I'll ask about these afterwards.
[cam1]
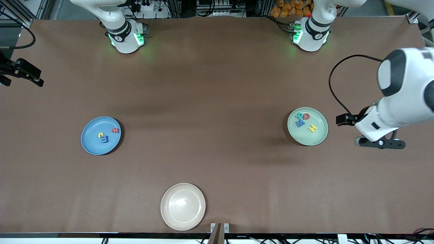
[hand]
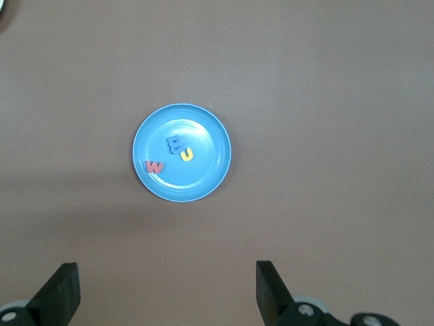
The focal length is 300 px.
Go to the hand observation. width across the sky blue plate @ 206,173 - 199 mm
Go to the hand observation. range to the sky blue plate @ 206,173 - 625 mm
